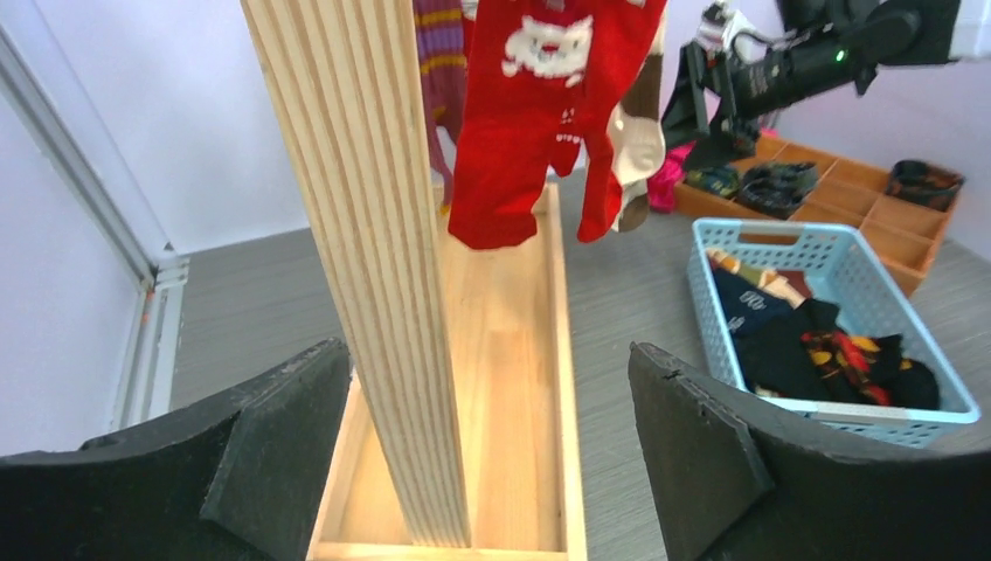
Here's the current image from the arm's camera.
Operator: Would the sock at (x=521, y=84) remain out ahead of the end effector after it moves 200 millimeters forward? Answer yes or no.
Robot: Yes
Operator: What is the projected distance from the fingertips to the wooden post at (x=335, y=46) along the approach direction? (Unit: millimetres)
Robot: Roughly 69 millimeters
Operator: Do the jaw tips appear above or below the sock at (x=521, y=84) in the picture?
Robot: Below
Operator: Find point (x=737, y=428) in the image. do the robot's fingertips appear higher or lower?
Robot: Higher
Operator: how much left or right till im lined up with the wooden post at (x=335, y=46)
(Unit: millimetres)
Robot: Left 45 millimeters
